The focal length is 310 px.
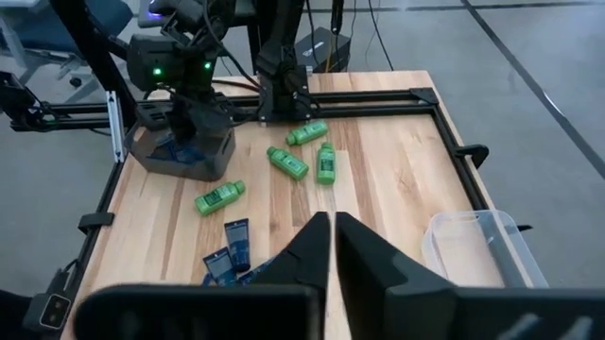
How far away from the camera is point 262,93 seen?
764 mm

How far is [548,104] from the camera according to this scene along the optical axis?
2183 millimetres

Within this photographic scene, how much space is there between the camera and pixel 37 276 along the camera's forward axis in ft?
4.608

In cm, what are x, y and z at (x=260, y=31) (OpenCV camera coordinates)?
(-14.2, -46.7, 102.8)

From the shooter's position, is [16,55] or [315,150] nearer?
[315,150]

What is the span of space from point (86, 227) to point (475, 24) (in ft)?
11.202

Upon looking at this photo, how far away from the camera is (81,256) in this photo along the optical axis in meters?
0.542

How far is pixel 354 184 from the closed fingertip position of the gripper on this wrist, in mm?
546

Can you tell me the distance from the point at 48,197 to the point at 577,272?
8.864ft

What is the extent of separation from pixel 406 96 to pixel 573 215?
58.89 inches

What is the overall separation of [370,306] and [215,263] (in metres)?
0.508

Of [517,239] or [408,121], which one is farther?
[408,121]

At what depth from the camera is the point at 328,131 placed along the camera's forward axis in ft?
2.417

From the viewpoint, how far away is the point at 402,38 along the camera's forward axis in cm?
269.5

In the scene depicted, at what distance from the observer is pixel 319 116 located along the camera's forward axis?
760 millimetres

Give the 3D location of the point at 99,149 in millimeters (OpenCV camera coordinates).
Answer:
(-1238, -129, 1859)

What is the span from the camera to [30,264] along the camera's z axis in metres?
1.436

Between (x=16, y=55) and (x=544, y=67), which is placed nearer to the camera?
(x=16, y=55)

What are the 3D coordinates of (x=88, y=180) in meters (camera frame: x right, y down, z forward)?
(-1.212, 0.057, 1.723)

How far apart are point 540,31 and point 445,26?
0.864m

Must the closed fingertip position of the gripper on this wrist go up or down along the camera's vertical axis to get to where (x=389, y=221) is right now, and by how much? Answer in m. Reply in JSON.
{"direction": "down", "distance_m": 0.079}

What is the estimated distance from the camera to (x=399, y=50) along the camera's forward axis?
2580 mm

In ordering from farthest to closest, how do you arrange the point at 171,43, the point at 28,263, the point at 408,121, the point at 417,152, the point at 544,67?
1. the point at 544,67
2. the point at 28,263
3. the point at 408,121
4. the point at 417,152
5. the point at 171,43

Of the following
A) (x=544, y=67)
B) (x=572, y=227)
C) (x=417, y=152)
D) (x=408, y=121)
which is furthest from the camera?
(x=544, y=67)

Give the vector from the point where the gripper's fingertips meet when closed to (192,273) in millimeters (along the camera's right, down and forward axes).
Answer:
(-201, 159, 420)

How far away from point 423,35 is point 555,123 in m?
1.278

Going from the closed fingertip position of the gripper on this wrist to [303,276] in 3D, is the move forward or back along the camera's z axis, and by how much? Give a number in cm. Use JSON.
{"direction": "back", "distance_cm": 4.7}
